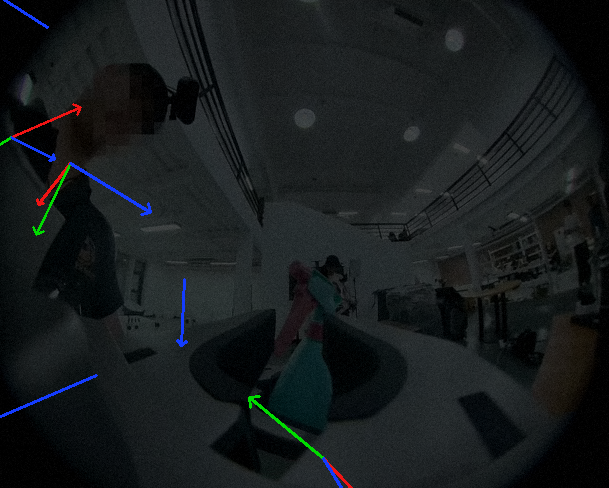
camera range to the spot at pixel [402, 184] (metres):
5.1
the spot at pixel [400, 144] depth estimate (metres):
3.6
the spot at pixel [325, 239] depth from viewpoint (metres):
3.3
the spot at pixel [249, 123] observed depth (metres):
3.1
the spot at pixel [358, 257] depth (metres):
3.3
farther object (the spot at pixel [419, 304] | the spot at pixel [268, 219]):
spot at pixel [268, 219]
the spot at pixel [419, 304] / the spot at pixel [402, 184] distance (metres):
5.5
